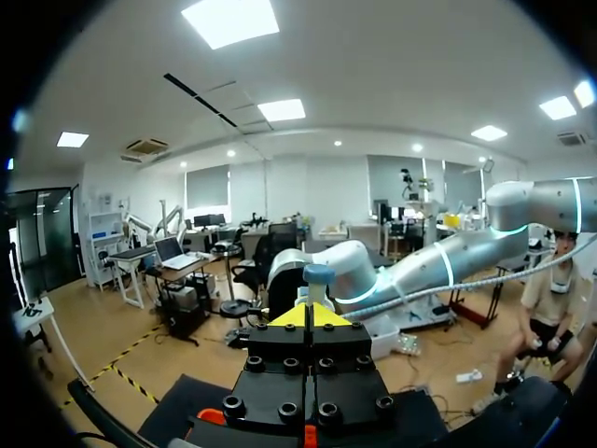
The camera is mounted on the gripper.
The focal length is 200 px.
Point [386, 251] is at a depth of 4.33m.
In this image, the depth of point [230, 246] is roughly 2.17m.
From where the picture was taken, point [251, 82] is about 1.62m away.
